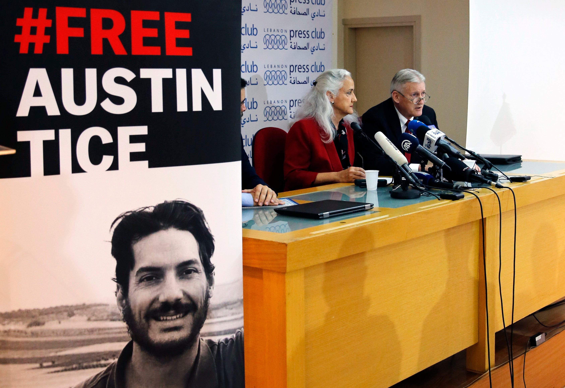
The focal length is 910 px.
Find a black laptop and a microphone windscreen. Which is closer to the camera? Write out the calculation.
Black laptop: pixel (324, 208), depth ~ 318.6 cm
Microphone windscreen: pixel (390, 149), depth ~ 373.1 cm
Comparison: 318.6 < 373.1
Closer to the camera: black laptop
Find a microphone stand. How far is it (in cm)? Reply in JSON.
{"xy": [399, 171], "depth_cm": 376.7}
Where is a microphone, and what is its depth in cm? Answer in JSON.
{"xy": [466, 173], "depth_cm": 361.6}
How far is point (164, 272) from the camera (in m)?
2.602
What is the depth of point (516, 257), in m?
3.758
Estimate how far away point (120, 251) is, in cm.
256.3
